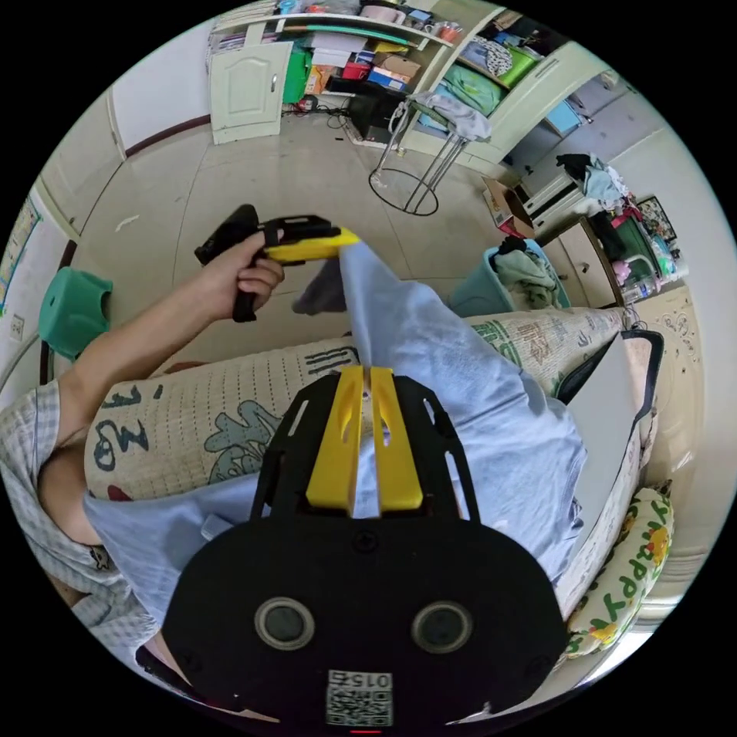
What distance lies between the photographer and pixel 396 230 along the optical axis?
0.958m

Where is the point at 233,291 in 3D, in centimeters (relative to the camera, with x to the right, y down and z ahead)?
(-14.8, -8.5, 20.2)

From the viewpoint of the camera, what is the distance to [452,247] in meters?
1.047

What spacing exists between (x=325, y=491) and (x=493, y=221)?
1.930 meters

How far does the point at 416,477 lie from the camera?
64 mm

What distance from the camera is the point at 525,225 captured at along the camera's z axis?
3.665ft

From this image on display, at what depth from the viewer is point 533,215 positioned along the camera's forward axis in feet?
3.760

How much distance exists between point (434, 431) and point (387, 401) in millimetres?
26

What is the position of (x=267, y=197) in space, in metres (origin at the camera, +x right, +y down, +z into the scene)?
(-0.491, -0.834, 0.797)

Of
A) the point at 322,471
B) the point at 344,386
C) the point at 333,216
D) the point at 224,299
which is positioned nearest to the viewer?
the point at 322,471

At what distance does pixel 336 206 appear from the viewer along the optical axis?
892 mm

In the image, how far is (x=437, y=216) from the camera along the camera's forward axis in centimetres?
107.6

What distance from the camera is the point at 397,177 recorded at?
3.478ft

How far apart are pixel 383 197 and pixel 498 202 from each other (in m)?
0.920

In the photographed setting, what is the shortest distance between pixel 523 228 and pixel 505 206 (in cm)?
20.9

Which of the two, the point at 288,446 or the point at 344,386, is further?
the point at 344,386

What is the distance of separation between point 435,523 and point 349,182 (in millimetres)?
1411

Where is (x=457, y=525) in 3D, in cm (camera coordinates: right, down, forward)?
(2.4, 4.1, 4.6)

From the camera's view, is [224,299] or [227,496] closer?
[227,496]

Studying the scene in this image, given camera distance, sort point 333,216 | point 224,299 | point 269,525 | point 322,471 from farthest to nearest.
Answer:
point 333,216 > point 224,299 > point 322,471 > point 269,525

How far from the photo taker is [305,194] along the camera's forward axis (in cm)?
85.9

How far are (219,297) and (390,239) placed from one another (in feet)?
3.135

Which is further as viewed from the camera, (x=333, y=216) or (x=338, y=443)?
(x=333, y=216)
